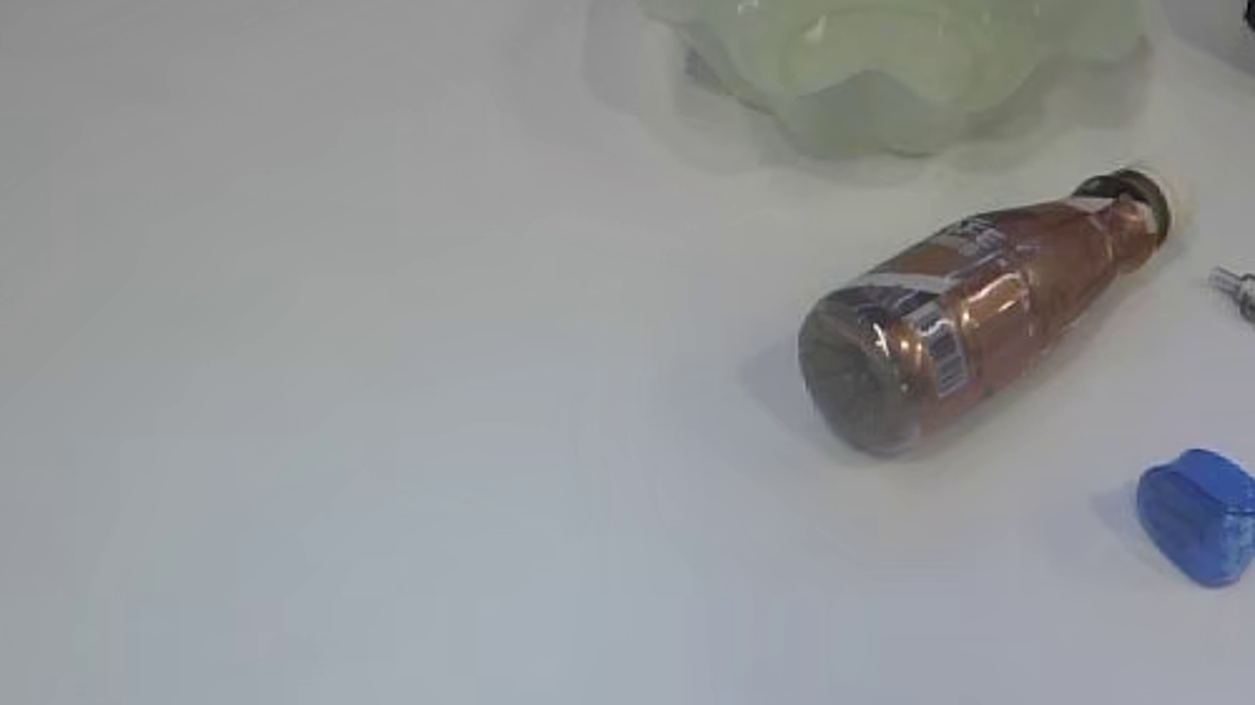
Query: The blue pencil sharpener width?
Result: 3.9 centimetres
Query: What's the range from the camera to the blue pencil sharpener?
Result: 38.0 centimetres
